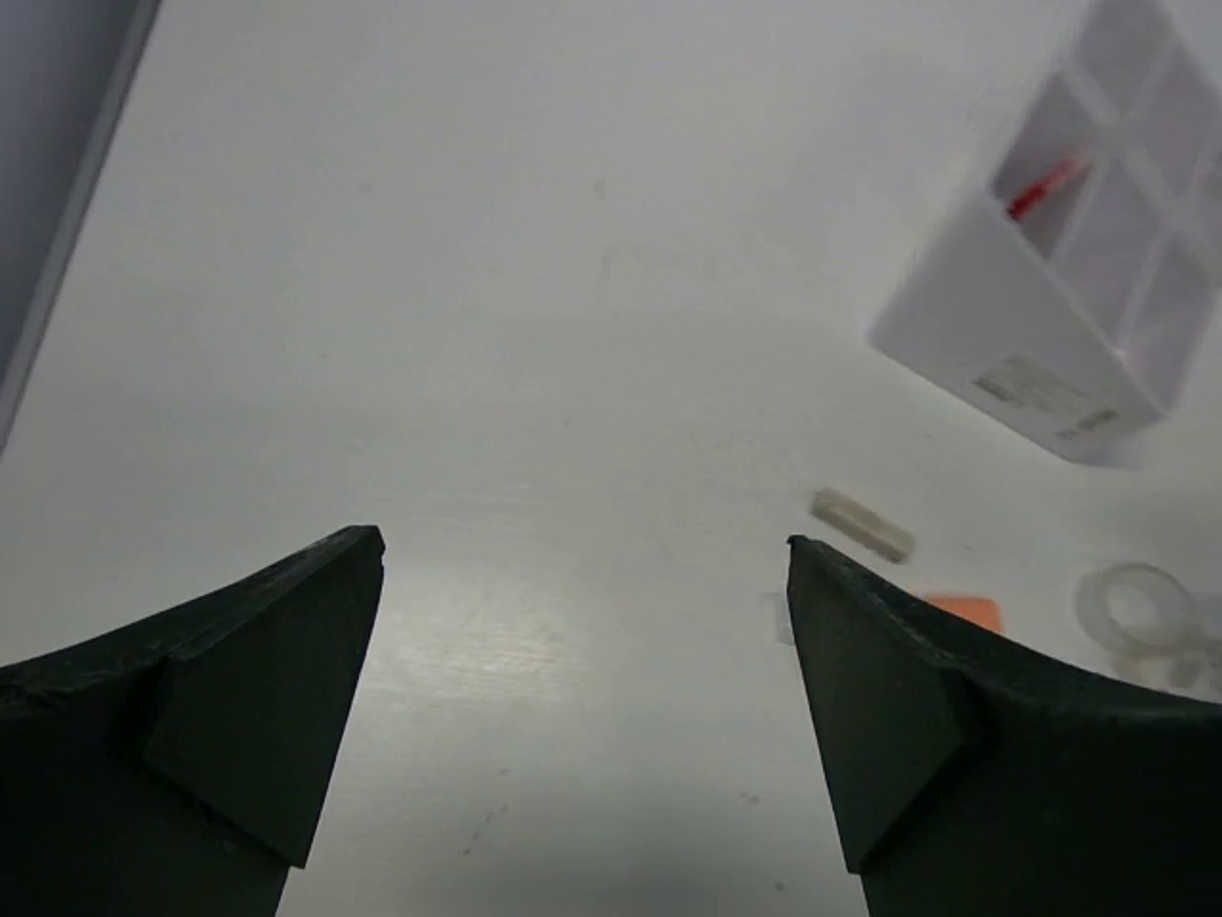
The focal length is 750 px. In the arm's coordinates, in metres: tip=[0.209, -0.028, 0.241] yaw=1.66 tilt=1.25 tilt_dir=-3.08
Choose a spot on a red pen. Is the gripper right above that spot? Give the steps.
Red pen: at (1041, 188)
Going straight down, the gripper lands at: (552, 667)
Gap right in the picture ~ 0.240 m
Gap up in the picture ~ 0.235 m
Picture right, in the arm's axes = (cos(yaw), sin(yaw)) = (cos(1.66), sin(1.66)) = (-0.089, 0.996)
Picture up, in the arm's axes = (-sin(yaw), cos(yaw)) = (-0.996, -0.089)
Move = gap right * picture right + gap up * picture up = 0.240 * (-0.089, 0.996) + 0.235 * (-0.996, -0.089) = (-0.255, 0.218) m
New position = tip + move = (0.209, -0.028) + (-0.255, 0.218) = (-0.046, 0.190) m
Length of the move = sqrt((-0.255)**2 + 0.218**2) = 0.335 m
Lined up (within 0.02 m)? 0.335 >= 0.02, so no
